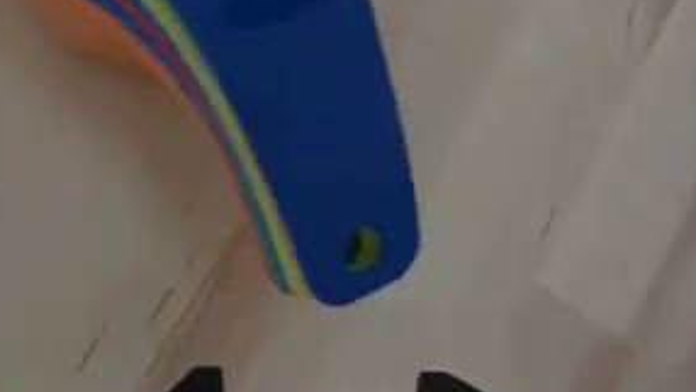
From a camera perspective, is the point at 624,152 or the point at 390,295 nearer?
the point at 390,295

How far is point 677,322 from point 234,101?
0.20 metres

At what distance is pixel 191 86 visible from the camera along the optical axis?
0.16 metres

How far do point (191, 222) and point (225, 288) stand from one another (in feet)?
0.07

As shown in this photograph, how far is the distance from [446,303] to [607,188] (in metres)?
0.07

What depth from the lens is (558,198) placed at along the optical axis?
0.27 meters

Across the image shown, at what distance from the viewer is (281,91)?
158 millimetres

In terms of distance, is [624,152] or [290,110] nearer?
[290,110]

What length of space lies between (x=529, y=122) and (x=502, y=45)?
0.086 feet

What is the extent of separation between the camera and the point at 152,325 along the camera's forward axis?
8.35 inches

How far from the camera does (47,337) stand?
20.1cm

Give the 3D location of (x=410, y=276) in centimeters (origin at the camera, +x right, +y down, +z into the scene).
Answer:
(1.8, 2.5, 24.4)

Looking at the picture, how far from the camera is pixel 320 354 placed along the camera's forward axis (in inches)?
9.09

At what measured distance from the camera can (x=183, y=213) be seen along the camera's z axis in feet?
0.71

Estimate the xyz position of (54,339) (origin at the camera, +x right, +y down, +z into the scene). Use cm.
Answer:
(-7.9, 3.8, 20.2)

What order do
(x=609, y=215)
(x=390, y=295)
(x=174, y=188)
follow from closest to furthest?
(x=174, y=188), (x=390, y=295), (x=609, y=215)

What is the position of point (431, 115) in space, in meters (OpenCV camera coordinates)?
(0.025, -0.024, 0.251)

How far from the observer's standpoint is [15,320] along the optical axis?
0.20 meters

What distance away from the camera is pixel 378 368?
23.8 centimetres

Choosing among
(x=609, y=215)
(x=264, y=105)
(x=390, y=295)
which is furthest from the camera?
(x=609, y=215)

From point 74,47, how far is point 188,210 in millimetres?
53

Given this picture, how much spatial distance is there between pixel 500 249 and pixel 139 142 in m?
0.12

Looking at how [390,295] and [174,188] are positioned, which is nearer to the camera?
[174,188]
